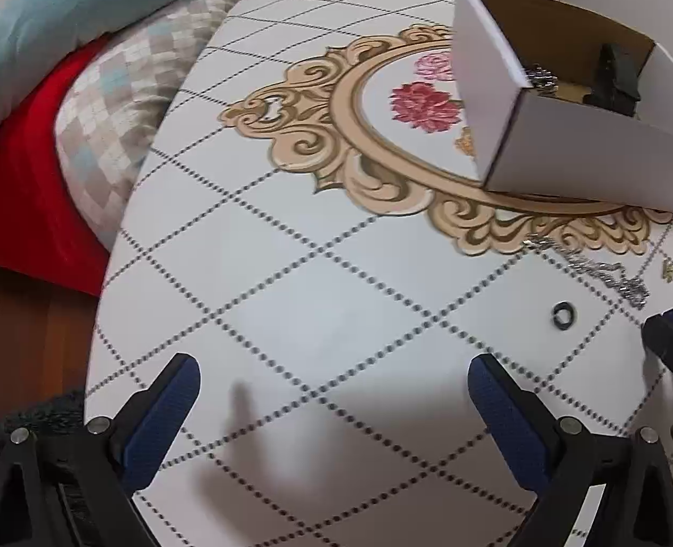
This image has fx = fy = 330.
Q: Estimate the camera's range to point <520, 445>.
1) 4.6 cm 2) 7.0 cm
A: 2) 7.0 cm
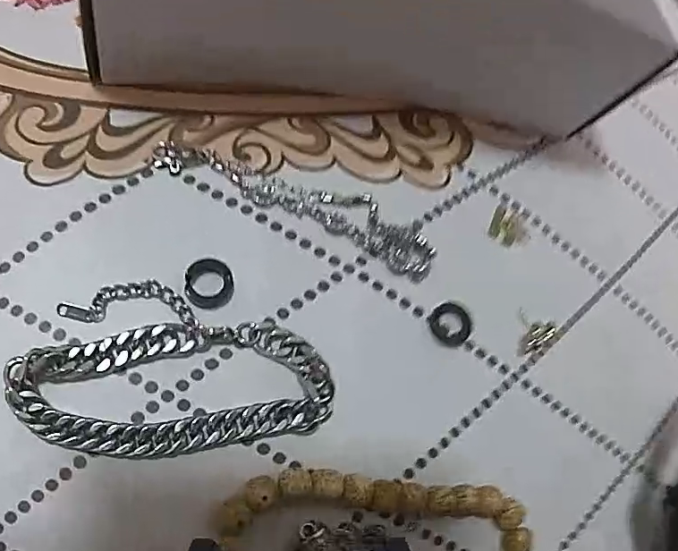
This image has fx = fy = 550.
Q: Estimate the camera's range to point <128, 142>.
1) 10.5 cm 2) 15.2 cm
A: 2) 15.2 cm
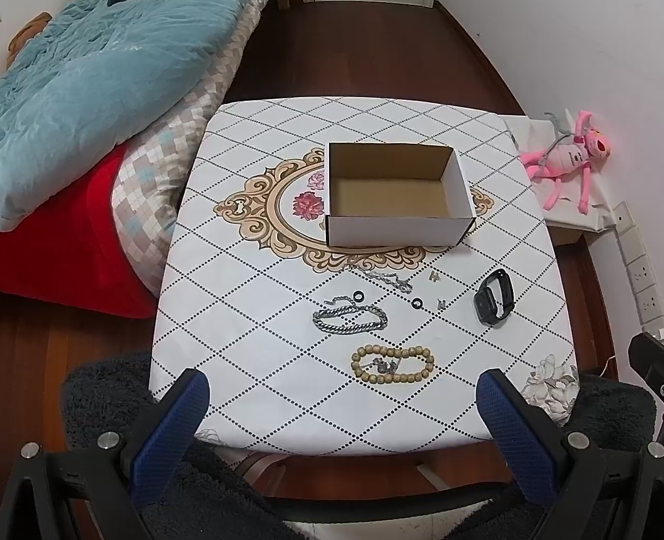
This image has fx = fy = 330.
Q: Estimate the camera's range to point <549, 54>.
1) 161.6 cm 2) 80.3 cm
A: 2) 80.3 cm
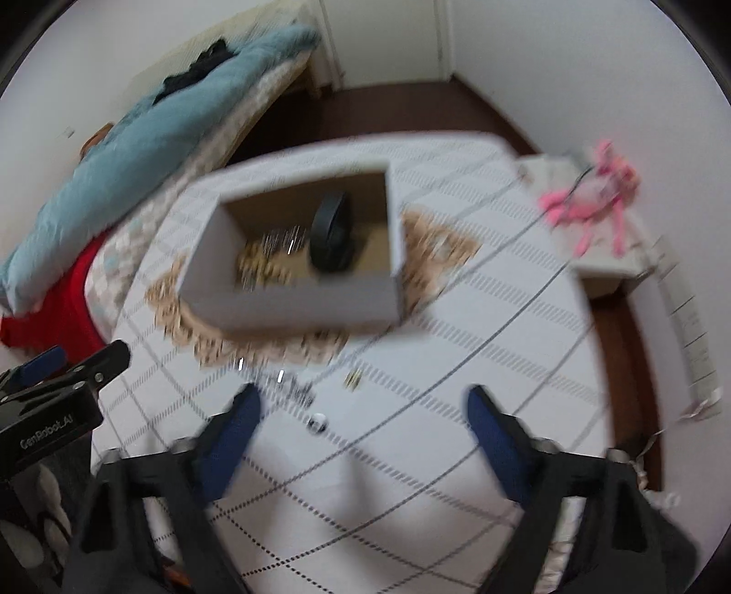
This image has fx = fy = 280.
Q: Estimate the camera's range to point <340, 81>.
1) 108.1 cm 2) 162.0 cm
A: 2) 162.0 cm
